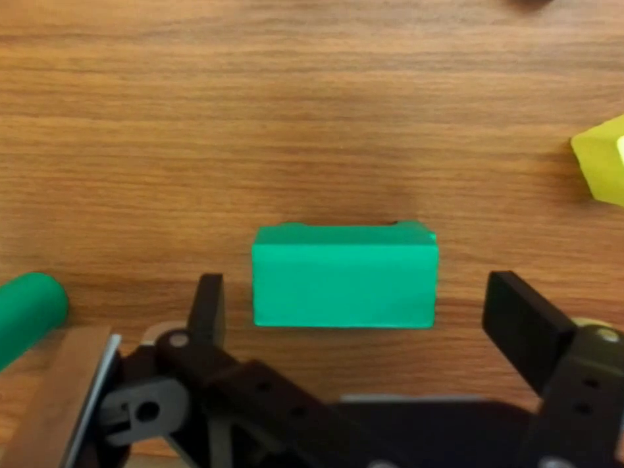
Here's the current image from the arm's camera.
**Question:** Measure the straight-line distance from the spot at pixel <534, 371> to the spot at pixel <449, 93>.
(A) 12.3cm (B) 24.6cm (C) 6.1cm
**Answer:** A

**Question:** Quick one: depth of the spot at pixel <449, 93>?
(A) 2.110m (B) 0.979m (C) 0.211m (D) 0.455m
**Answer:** C

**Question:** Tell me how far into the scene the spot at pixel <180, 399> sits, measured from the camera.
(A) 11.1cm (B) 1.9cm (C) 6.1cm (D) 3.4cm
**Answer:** A

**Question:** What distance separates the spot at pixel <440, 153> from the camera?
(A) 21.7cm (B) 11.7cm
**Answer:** A

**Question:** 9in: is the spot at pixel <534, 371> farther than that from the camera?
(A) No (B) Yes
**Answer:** A

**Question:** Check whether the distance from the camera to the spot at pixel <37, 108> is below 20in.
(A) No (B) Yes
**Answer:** B

